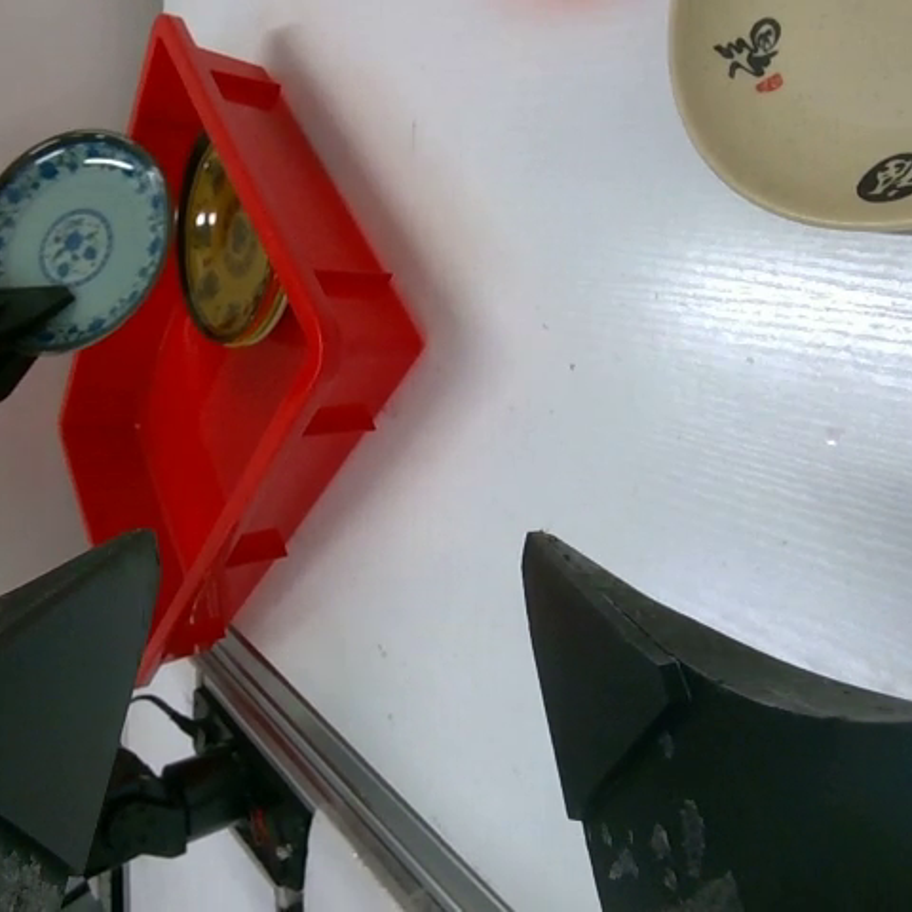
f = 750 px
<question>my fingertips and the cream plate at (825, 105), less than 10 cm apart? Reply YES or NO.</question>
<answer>NO</answer>
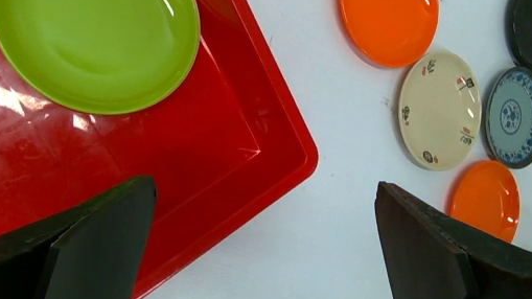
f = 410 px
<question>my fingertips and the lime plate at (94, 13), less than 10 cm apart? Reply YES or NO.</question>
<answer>NO</answer>
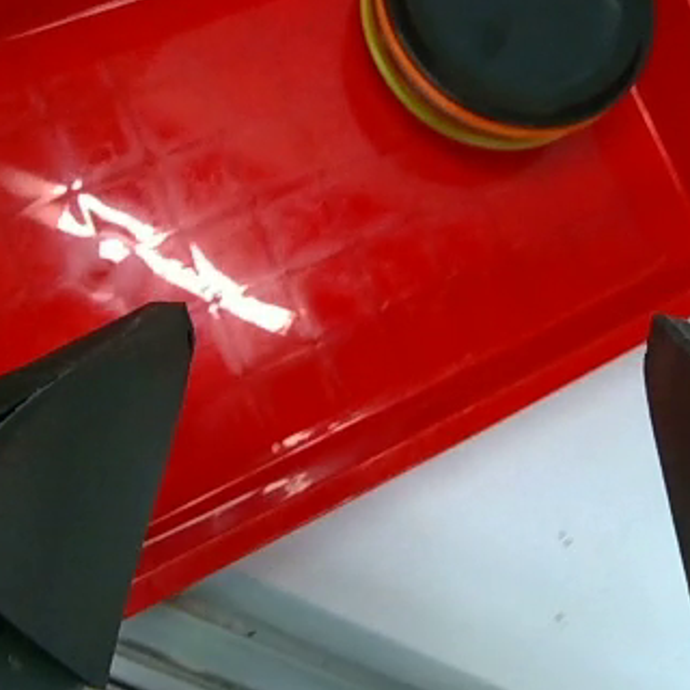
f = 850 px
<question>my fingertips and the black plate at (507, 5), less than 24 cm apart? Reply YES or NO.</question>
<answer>NO</answer>
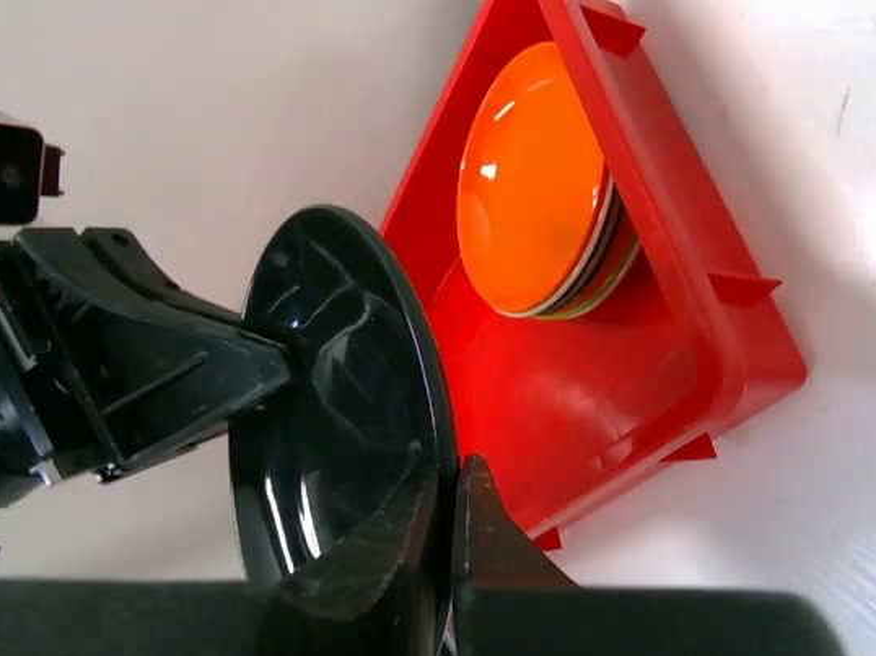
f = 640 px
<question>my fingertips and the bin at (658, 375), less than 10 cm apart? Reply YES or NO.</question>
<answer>NO</answer>
